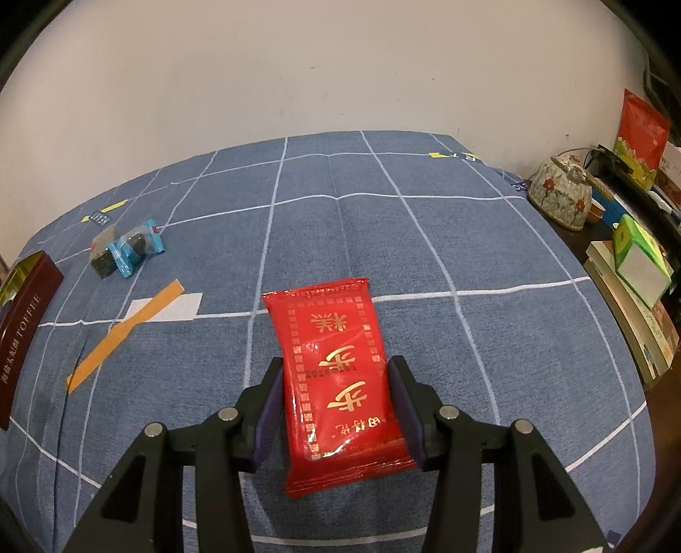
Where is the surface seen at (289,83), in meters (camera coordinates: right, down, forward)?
(-0.075, -0.341, 0.316)

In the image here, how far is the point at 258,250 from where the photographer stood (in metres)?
0.19

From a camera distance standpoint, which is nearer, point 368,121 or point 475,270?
point 475,270

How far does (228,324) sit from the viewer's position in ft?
0.49

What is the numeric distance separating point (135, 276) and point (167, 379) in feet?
0.40

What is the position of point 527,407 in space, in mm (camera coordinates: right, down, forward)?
(103, 61, 103)

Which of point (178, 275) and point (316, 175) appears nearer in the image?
point (178, 275)

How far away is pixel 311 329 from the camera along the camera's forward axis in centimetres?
12.7

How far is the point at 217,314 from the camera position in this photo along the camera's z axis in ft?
0.50

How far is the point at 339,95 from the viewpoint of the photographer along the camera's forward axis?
339 millimetres

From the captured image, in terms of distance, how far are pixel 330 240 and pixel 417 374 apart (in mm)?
116

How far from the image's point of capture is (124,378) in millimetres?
123

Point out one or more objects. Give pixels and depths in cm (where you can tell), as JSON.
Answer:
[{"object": "flowered teapot", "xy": [560, 194]}, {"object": "red packet", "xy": [341, 383], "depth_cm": 10.9}]

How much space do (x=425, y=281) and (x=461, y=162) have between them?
24.8 cm

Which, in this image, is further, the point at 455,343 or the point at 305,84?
the point at 305,84

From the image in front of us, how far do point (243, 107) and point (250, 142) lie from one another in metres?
0.07

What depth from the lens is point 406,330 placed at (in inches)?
5.52

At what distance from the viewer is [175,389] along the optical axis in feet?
0.40
